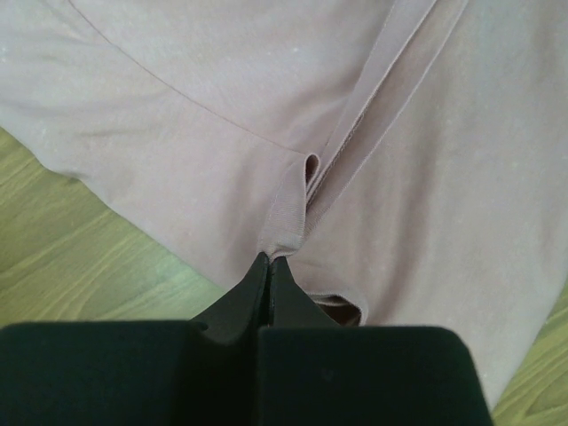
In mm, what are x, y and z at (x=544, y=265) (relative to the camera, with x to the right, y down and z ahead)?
(154, 29, 204)

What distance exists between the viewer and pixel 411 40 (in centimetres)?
19.0

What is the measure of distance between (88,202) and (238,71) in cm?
12.7

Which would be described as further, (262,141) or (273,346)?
(262,141)

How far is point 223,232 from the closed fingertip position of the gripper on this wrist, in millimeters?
78

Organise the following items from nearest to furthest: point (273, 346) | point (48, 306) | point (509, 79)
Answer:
point (273, 346), point (509, 79), point (48, 306)

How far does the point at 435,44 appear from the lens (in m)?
0.193

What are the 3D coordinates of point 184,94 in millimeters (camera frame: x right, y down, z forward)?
(-64, -77, 217)

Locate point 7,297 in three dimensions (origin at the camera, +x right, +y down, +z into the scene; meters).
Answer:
(-0.181, 0.052, 0.223)

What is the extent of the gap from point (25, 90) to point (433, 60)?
0.251 metres

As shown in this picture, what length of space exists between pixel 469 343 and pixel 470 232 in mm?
67

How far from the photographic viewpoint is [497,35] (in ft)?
0.651

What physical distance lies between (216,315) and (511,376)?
0.703 feet

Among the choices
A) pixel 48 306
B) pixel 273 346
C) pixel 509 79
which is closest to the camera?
pixel 273 346

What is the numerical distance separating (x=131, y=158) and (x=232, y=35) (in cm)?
10.0

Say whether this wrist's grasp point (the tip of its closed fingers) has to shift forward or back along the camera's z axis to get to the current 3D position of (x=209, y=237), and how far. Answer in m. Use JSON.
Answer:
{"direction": "forward", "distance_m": 0.070}

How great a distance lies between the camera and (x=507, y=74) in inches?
7.92

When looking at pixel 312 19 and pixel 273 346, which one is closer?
pixel 273 346

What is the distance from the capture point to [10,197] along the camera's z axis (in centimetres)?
22.1

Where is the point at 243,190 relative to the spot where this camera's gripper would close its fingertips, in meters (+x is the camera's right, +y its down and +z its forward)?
(-0.020, -0.036, 0.069)

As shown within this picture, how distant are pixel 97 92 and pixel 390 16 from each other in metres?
0.186

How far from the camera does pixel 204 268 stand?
0.220 metres

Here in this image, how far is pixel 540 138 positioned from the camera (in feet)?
0.665

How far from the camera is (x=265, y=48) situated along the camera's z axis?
0.214m

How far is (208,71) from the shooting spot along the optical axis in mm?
216

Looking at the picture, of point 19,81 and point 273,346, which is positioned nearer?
point 273,346

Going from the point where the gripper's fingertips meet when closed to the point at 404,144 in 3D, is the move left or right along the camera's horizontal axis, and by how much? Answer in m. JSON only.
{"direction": "right", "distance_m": 0.075}
